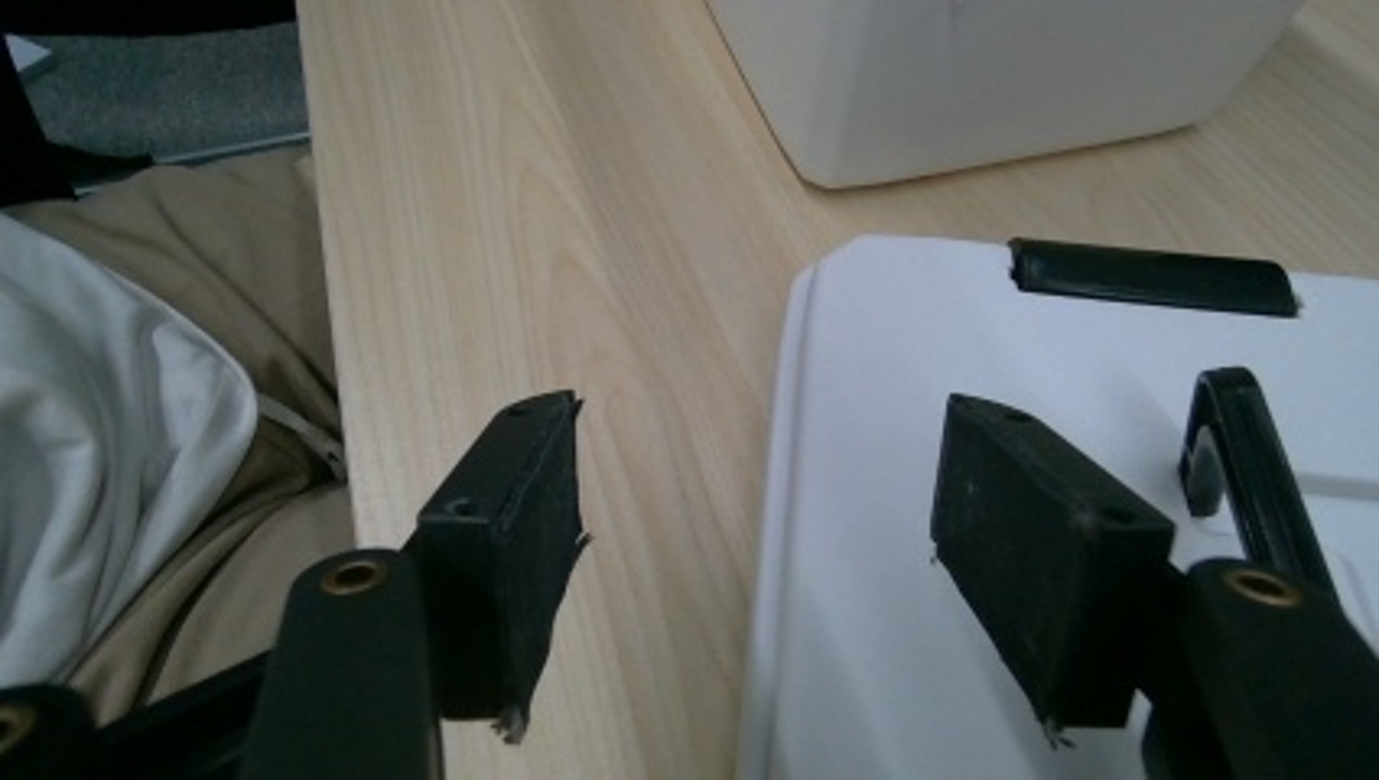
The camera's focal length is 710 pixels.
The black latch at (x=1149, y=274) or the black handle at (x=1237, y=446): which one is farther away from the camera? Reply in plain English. Of the two, the black latch at (x=1149, y=274) and the black handle at (x=1237, y=446), the farther is the black latch.
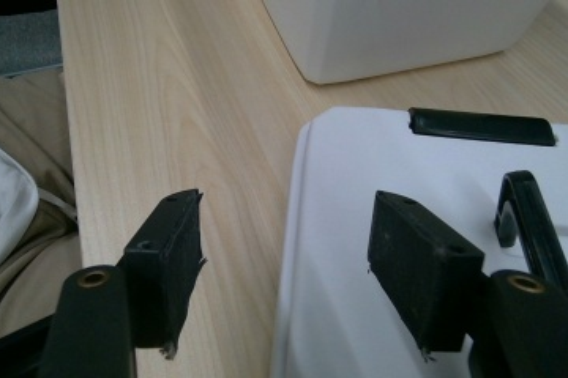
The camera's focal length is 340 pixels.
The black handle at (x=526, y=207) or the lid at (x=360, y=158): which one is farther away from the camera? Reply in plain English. Of the two, the black handle at (x=526, y=207) and the lid at (x=360, y=158), the farther is the lid.
